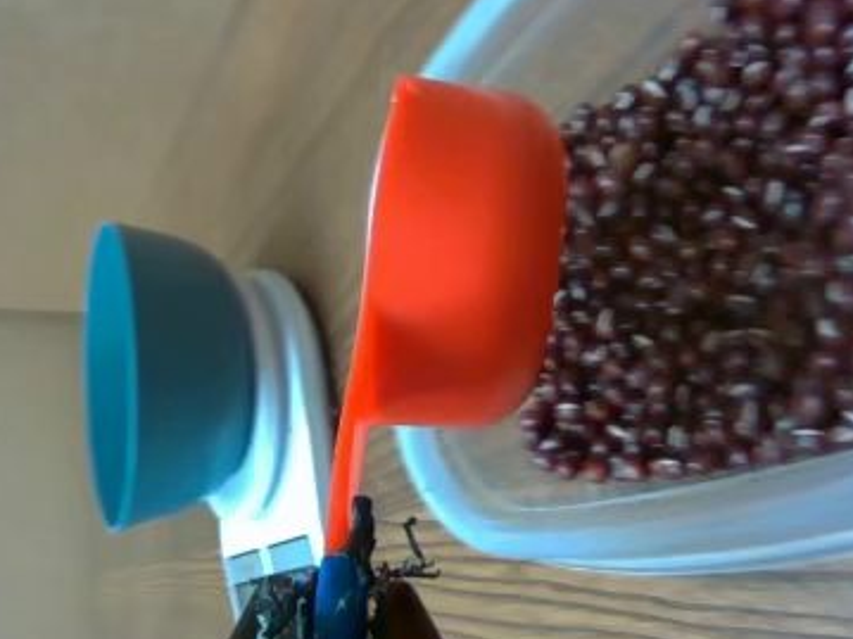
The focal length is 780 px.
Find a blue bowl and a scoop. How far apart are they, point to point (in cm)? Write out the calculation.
Blue bowl: at (169, 378), depth ~ 35.3 cm
Scoop: at (466, 217), depth ~ 11.3 cm
Difference in the image plane ~ 11.0 cm
Depth difference = 35.3 - 11.3 = 24.0 cm
Distance = sqrt(difference in the image plane**2 + depth difference**2) = sqrt(11.0**2 + 24.0**2) = 26.4 cm
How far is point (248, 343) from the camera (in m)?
0.389
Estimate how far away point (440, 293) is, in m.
0.113
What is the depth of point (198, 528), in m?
0.635
